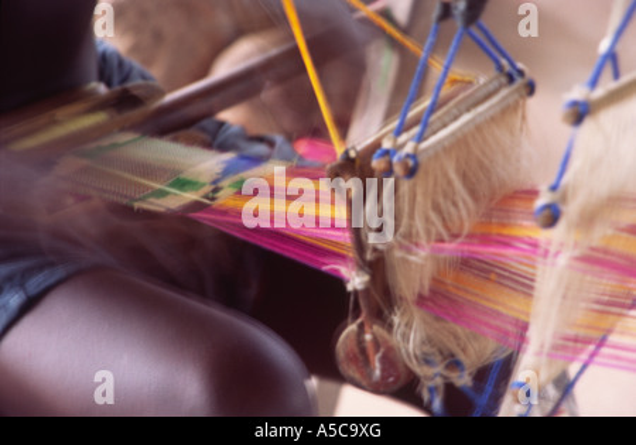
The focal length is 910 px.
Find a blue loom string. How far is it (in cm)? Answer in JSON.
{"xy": [417, 78], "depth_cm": 90.6}
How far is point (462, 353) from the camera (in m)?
1.041
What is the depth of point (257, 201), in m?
1.110
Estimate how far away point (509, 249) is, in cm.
96.0
